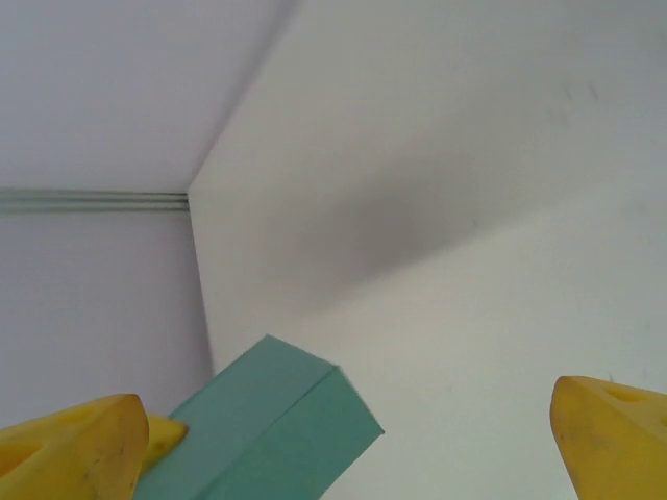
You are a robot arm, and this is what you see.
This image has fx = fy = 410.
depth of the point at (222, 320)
about 0.737m

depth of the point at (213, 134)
about 0.659m

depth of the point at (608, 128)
about 0.221m

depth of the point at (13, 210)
about 0.686m

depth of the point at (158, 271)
about 0.797m

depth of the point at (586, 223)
about 0.232m

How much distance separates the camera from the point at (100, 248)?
about 0.751m

